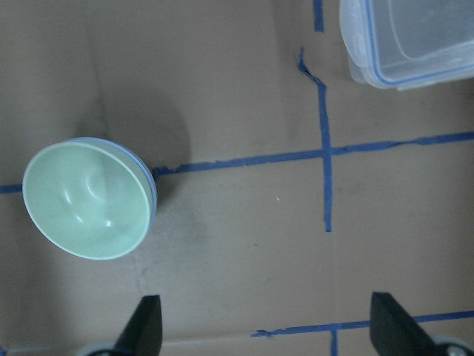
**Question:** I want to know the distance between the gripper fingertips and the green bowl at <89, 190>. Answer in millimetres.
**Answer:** The Euclidean distance from the gripper fingertips to the green bowl at <89, 190> is 324 mm.

